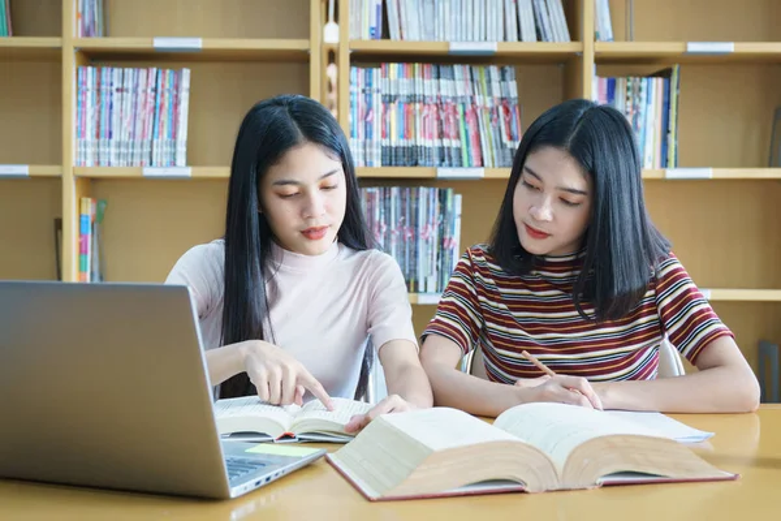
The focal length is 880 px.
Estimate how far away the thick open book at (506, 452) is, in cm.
78.5
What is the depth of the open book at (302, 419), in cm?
101.1
